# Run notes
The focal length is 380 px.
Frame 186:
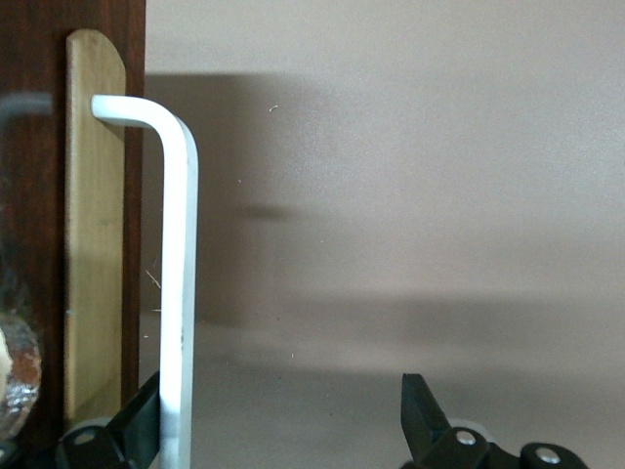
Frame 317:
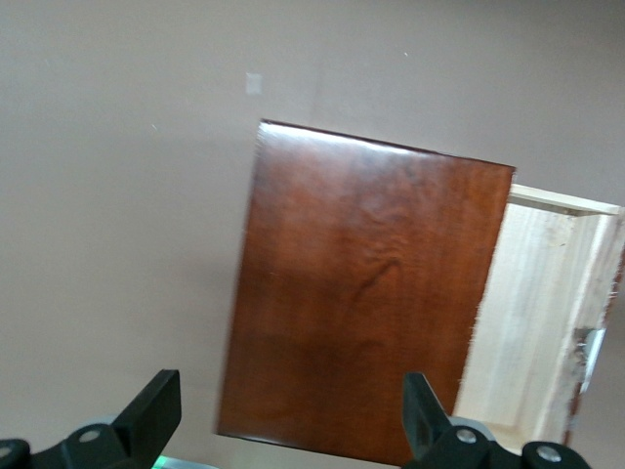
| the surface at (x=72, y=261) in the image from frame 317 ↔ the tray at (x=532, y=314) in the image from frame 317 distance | 69 centimetres |
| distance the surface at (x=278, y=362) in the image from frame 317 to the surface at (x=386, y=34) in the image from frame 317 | 48 centimetres |
